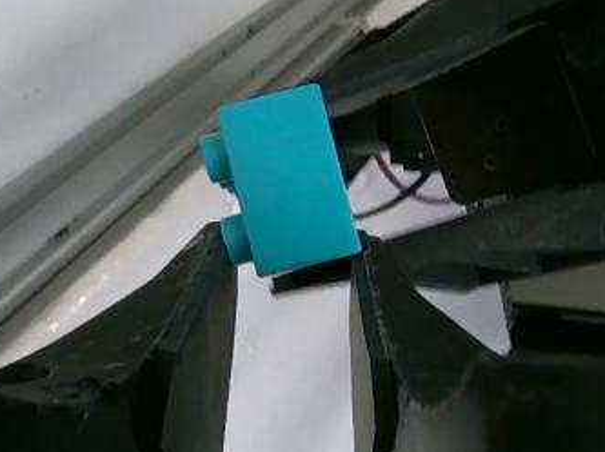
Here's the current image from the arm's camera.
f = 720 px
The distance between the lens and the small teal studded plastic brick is 13 centimeters.
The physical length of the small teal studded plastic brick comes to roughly 3 centimeters.
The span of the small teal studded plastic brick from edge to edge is 2 centimeters.
